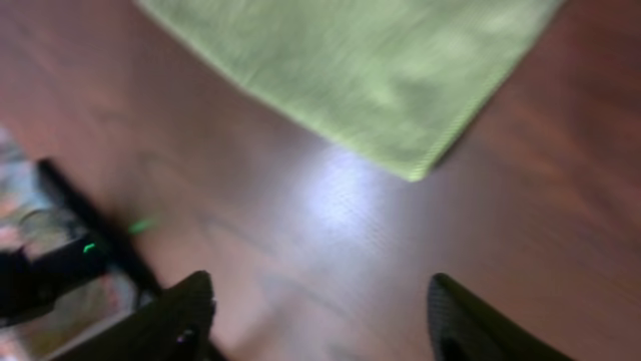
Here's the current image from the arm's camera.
- How far left or right should I steer the arm to line up with the duller green cloth at 382,70? Report lengths in metres. No need to be exact.
= right 0.04
- Up or down, and how much, to bring the fingers in line with the duller green cloth at 382,70 in the wrist camera picture? Report lengths in metres. No need to be exact.
= up 0.05
- What depth does the camera see the duller green cloth at 382,70 at? Report lengths in metres. No need to be exact.
= 0.20
